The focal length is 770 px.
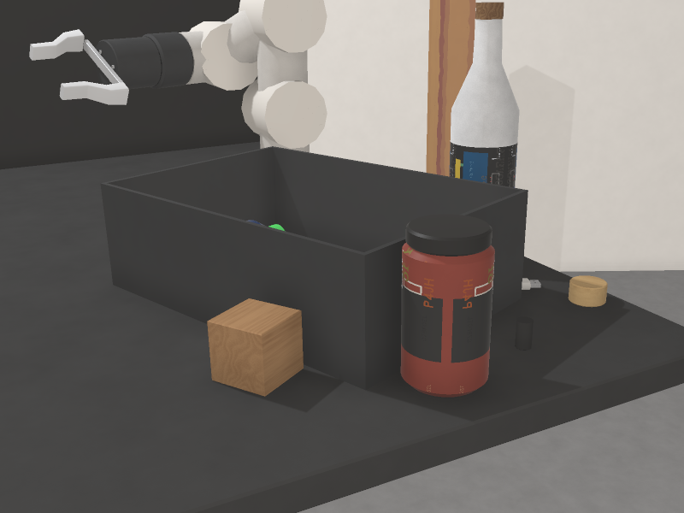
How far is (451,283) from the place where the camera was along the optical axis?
0.590m

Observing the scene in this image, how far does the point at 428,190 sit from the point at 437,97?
5.849 feet

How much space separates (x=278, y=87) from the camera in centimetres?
102.6

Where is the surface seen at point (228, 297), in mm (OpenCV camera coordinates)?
(-109, 40, 738)

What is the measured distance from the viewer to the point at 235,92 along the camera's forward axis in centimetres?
163.6

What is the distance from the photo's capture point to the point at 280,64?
40.71 inches

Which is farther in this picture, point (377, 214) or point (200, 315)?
point (377, 214)

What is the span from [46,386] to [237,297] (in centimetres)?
18.5

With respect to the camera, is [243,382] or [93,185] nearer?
[243,382]

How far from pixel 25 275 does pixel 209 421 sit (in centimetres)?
43.3

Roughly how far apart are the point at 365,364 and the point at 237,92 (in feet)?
3.681

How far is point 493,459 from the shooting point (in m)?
2.057

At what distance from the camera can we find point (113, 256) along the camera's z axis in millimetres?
865

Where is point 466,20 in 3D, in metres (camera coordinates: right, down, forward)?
(0.398, -0.757, 2.454)

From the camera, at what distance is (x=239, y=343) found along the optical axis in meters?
0.631

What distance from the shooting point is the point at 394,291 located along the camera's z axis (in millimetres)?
644
